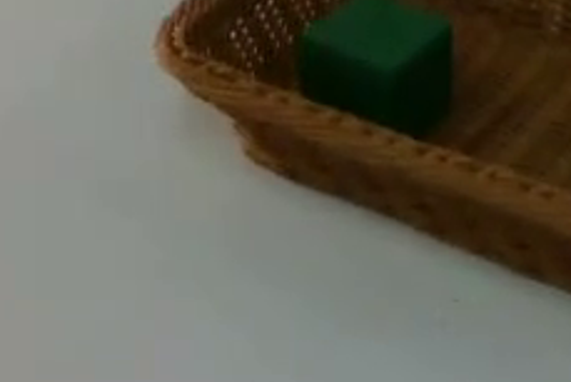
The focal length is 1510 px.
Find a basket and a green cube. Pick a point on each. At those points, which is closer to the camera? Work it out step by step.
Basket: at (567, 3), depth ≈ 73.2 cm
Green cube: at (380, 58), depth ≈ 64.6 cm
Compare the depths: 64.6 < 73.2
Answer: green cube
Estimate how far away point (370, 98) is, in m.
0.652
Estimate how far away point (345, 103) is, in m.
0.663
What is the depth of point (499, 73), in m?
0.722
